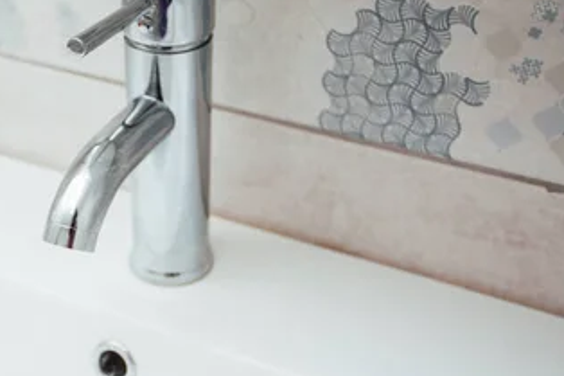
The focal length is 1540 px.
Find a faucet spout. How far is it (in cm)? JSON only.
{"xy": [105, 171], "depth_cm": 75.9}
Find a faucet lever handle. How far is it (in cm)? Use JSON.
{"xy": [110, 26], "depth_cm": 74.4}
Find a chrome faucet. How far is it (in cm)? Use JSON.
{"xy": [151, 125], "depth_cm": 79.1}
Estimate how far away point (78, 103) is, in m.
0.929
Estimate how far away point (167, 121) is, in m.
0.798
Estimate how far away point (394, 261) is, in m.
0.872
